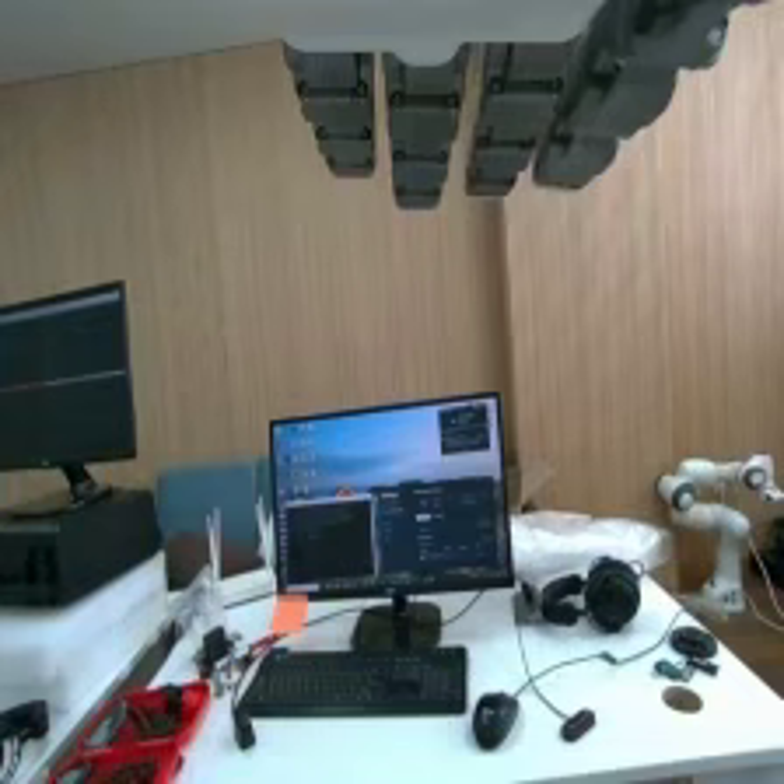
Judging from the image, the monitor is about 53.7 centimeters long.
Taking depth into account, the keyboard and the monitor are 30.1 centimeters apart.
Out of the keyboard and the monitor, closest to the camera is the keyboard.
